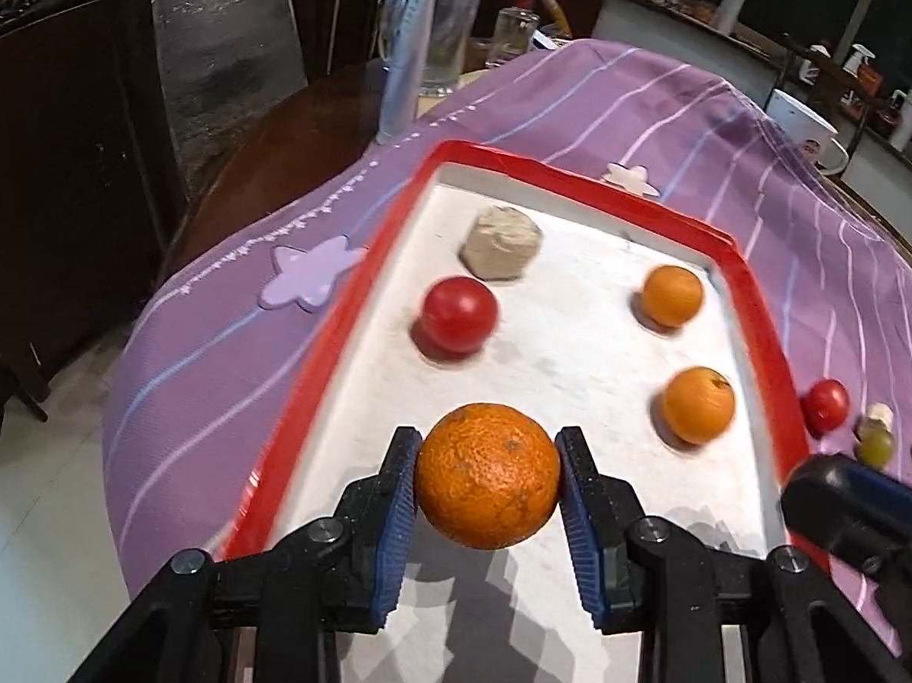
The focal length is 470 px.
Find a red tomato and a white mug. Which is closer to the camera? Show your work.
Red tomato: at (459, 315), depth ≈ 18.2 cm
White mug: at (798, 122), depth ≈ 45.7 cm
Comparison: 18.2 < 45.7
Answer: red tomato
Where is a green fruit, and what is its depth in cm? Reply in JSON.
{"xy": [874, 449], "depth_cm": 20.2}
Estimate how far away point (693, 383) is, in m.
0.18
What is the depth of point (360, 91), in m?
0.44
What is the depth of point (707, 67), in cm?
132.5
